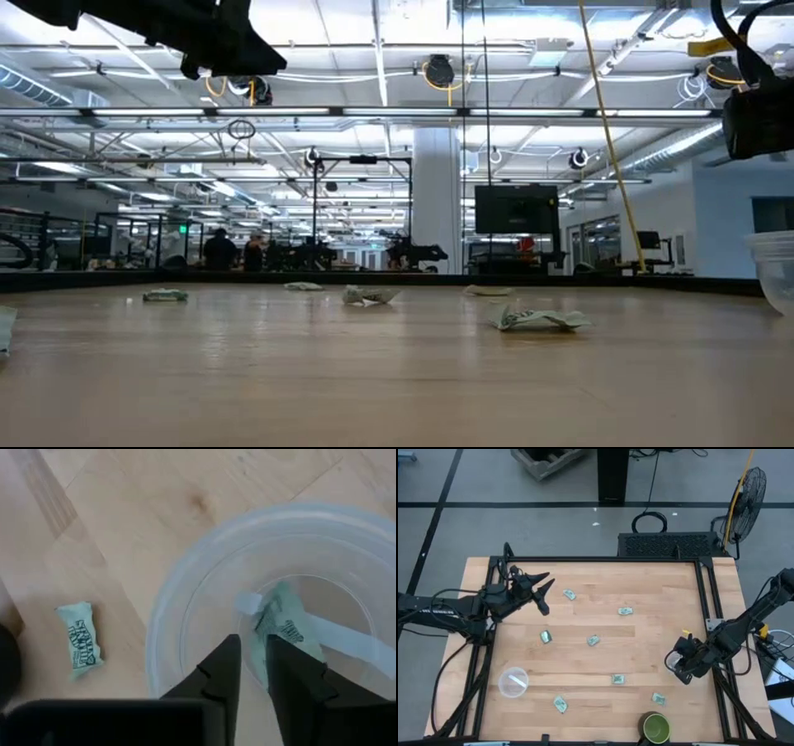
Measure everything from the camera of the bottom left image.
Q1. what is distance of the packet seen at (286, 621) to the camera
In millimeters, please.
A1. roughly 115 millimeters

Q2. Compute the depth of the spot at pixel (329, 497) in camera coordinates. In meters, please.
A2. roughly 0.120 meters

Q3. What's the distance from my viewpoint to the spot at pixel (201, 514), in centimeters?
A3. roughly 14.9 centimeters

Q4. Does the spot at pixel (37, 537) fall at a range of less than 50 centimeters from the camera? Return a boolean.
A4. true

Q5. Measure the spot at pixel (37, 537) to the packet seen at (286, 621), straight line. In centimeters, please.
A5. roughly 19.0 centimeters

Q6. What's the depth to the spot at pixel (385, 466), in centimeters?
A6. roughly 10.9 centimeters

